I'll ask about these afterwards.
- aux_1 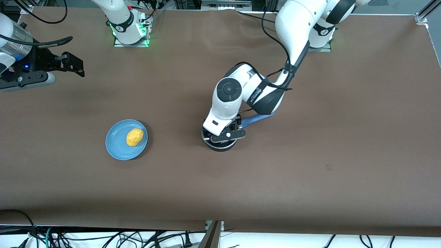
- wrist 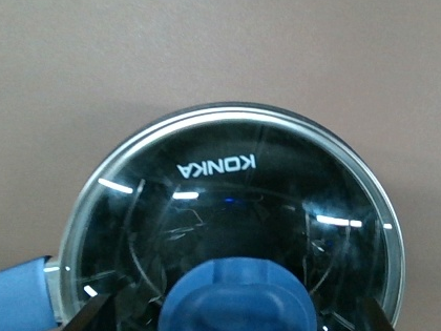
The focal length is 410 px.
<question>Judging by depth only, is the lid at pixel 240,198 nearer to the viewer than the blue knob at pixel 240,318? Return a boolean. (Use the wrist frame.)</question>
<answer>False</answer>
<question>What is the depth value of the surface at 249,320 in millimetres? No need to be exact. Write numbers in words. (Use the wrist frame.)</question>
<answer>One hundred sixty millimetres.</answer>
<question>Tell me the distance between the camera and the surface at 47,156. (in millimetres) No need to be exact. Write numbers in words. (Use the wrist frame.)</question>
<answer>Two hundred ninety millimetres.</answer>
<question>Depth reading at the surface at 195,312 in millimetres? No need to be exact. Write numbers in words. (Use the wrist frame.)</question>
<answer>One hundred fifty-nine millimetres.</answer>
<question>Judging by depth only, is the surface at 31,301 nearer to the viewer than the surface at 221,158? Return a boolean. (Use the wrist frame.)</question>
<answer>False</answer>
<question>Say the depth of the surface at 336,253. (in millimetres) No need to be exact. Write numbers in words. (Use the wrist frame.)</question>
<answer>One hundred ninety-four millimetres.</answer>
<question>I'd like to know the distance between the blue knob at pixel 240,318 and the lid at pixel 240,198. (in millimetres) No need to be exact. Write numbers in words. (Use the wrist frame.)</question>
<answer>Fifty-one millimetres.</answer>
